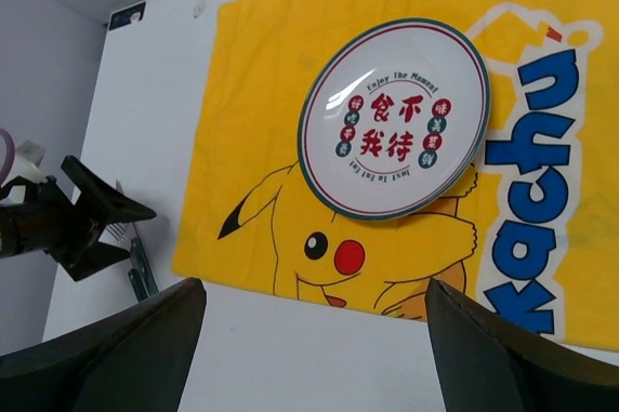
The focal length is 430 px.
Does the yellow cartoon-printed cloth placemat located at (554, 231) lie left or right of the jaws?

right

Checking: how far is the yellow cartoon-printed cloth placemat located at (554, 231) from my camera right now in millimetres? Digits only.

328

